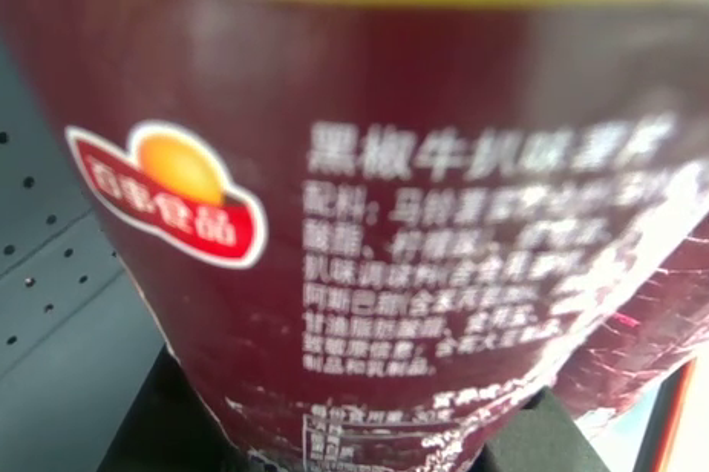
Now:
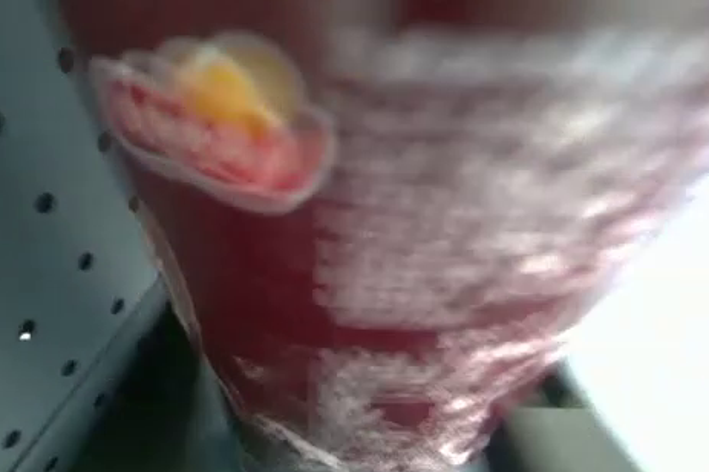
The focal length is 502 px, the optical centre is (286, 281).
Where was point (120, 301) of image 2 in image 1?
hidden
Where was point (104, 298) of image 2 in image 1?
hidden
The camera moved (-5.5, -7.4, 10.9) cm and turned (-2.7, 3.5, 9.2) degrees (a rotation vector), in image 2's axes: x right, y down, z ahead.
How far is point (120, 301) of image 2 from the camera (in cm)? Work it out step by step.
Same point in image 1: hidden, so can't triangulate
Estimated depth ≈ 16.0 cm
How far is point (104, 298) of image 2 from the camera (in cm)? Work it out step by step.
Same point in image 1: hidden, so can't triangulate
Estimated depth ≈ 15.2 cm
